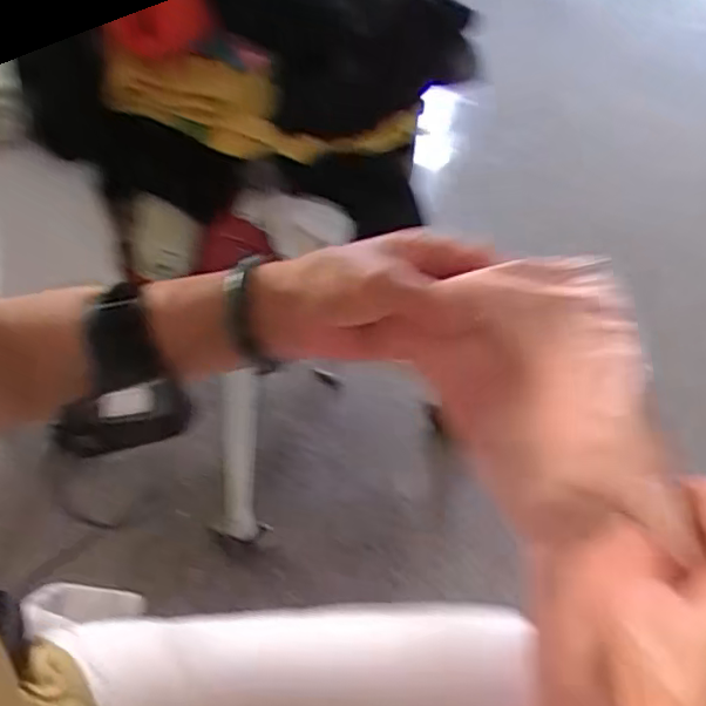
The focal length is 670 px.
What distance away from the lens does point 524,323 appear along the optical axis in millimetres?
338

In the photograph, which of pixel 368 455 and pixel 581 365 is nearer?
pixel 581 365

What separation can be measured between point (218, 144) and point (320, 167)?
121 mm

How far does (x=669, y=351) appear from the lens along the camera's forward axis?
1.45 meters

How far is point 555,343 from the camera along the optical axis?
0.33 metres

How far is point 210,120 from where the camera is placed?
72.6 cm

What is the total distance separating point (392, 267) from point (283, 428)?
862 millimetres

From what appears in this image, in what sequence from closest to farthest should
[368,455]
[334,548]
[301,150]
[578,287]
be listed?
[578,287] → [301,150] → [334,548] → [368,455]

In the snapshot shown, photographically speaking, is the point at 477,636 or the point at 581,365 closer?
the point at 581,365

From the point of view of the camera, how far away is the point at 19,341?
1.222 ft

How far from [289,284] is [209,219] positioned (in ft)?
1.31

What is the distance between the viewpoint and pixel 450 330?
0.35 meters

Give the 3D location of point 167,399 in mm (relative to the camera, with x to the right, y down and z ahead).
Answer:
(-101, 25, 364)

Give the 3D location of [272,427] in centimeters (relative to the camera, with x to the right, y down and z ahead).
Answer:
(-14.3, 13.3, 119.5)

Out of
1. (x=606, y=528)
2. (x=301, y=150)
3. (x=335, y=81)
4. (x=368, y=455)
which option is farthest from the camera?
(x=368, y=455)

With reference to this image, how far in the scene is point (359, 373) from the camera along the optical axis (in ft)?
3.71

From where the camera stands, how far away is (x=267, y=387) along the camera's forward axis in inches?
49.22

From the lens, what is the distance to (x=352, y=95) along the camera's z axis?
869 millimetres

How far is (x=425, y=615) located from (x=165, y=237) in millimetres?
448

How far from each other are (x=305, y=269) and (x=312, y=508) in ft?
2.40

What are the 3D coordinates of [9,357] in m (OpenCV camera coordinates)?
(-0.190, 0.002, 0.371)

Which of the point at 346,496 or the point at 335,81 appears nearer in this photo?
the point at 335,81

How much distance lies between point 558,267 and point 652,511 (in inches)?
5.17
